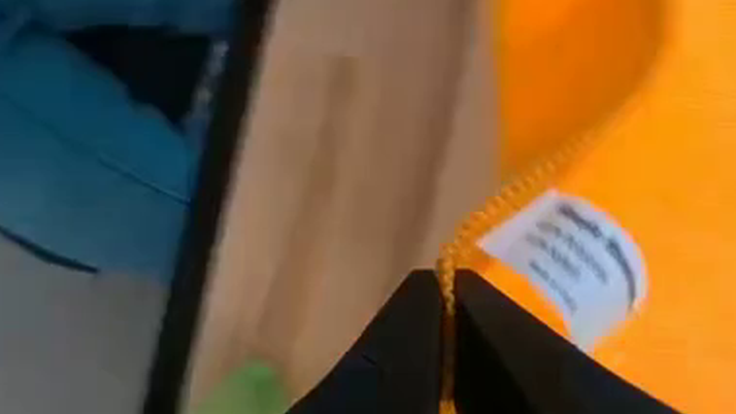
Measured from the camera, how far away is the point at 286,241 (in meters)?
0.266

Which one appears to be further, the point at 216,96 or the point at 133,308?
the point at 133,308

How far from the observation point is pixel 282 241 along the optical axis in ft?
0.874

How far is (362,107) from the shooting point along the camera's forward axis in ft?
0.851

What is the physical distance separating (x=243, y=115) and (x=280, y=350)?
0.337ft

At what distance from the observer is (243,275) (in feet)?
0.891

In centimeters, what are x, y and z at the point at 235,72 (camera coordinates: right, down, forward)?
(-5.9, -6.0, 28.3)

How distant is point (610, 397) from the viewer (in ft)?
0.210

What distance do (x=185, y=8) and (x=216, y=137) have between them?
372 mm

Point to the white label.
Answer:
(571, 271)

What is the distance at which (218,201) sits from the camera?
28.0cm

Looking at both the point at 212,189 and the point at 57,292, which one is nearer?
the point at 212,189

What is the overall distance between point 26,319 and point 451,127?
3.694 feet

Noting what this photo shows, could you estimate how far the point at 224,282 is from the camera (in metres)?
0.275

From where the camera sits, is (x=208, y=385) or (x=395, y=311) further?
(x=208, y=385)

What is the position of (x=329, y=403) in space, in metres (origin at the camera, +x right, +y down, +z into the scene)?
(-0.004, 0.020, 0.064)

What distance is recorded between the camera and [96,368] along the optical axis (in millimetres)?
1075

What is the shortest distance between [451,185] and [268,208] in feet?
0.262
